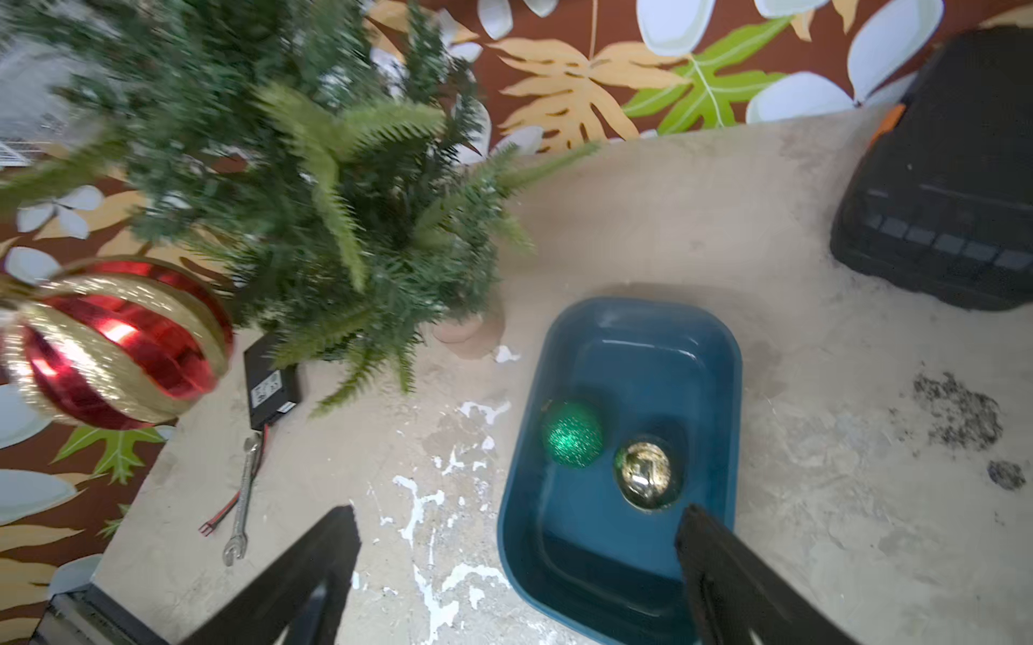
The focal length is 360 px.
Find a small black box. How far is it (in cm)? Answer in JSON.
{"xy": [270, 380], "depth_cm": 52.9}
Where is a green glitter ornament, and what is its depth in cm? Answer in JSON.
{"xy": [574, 434], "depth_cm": 31.4}
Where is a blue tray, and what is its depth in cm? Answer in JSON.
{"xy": [644, 345], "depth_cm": 37.8}
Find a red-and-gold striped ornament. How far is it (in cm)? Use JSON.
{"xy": [111, 345], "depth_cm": 14.4}
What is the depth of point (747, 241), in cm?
39.5
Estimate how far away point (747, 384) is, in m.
0.335
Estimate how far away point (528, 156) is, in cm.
59.1
